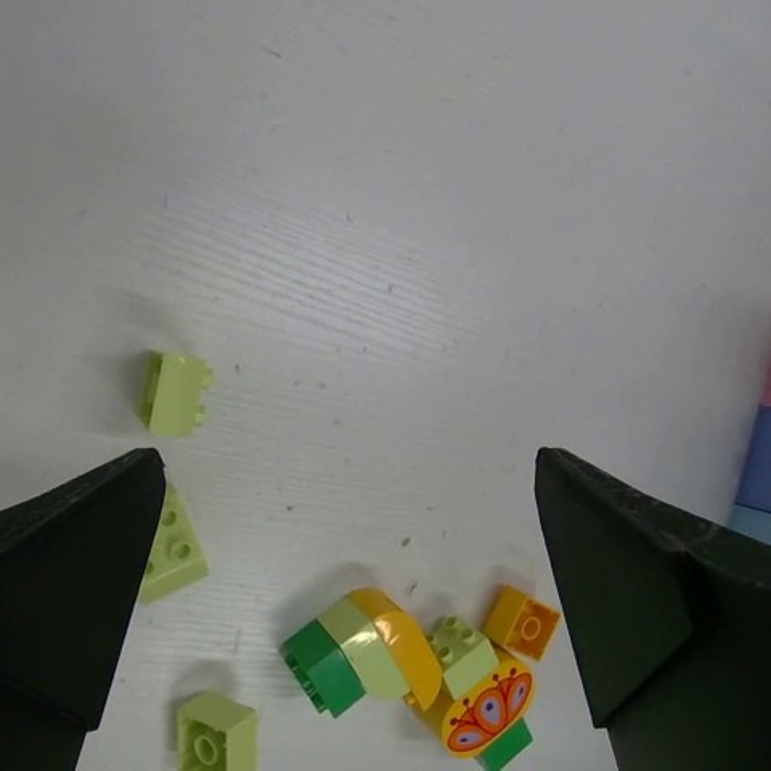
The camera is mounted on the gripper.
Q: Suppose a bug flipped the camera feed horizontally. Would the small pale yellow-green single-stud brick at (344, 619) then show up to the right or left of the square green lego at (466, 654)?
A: right
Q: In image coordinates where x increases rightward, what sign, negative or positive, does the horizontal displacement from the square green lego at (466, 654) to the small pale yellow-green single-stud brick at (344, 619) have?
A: negative
